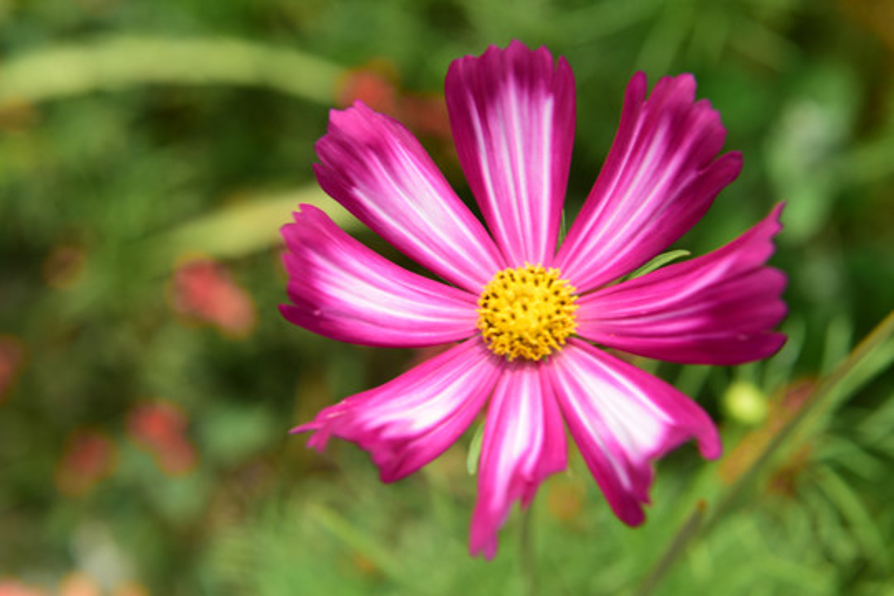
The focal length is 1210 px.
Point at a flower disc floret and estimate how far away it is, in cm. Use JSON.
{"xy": [527, 312], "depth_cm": 17.4}
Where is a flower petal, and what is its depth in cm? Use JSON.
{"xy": [515, 143], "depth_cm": 17.8}
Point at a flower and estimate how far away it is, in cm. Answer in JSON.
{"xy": [528, 285], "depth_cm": 18.1}
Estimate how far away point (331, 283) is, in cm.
16.8
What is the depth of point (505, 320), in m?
0.177
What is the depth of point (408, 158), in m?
0.173
